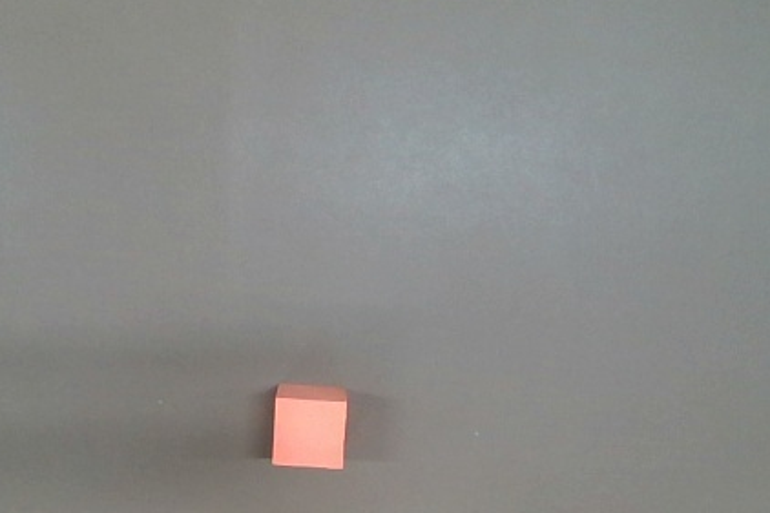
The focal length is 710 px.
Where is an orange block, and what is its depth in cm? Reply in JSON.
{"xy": [311, 411], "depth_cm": 60.4}
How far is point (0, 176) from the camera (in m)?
0.629
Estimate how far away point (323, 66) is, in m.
0.617
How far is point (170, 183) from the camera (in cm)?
63.1
